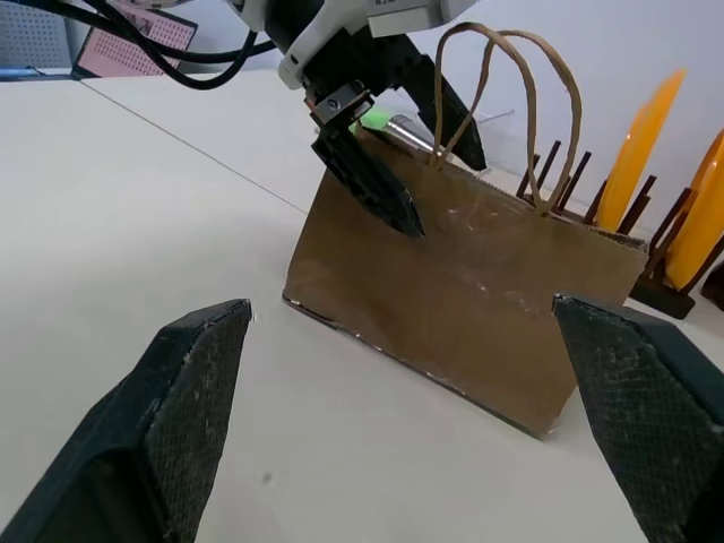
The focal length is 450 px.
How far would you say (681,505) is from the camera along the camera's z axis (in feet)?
0.209

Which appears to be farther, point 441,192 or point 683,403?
point 441,192

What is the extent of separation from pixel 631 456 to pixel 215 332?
0.075 metres

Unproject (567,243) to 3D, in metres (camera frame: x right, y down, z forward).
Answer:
(0.120, -0.015, 0.253)

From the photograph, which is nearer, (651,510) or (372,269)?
(651,510)

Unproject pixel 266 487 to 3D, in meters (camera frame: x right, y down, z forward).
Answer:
(-0.043, 0.104, 0.212)

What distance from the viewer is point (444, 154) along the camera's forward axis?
0.267 meters

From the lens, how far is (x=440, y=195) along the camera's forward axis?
269 millimetres

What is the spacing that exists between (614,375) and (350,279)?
229 mm

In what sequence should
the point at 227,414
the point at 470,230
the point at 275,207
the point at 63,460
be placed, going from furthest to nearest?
the point at 275,207 → the point at 470,230 → the point at 227,414 → the point at 63,460

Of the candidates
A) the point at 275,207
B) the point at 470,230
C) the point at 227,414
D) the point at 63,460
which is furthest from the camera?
the point at 275,207

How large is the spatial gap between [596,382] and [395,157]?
210mm

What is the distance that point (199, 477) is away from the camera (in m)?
0.073

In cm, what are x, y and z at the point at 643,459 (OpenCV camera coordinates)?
(4.7, 3.1, 7.2)

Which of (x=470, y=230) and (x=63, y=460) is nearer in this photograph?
(x=63, y=460)

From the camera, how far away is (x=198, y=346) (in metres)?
0.073

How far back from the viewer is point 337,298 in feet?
1.015

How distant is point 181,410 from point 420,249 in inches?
8.90

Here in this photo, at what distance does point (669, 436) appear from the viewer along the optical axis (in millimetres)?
66

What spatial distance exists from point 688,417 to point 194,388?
0.073 m

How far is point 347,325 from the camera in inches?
12.32

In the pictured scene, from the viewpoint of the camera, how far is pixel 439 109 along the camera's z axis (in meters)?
0.260

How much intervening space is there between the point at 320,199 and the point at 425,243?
0.075 m
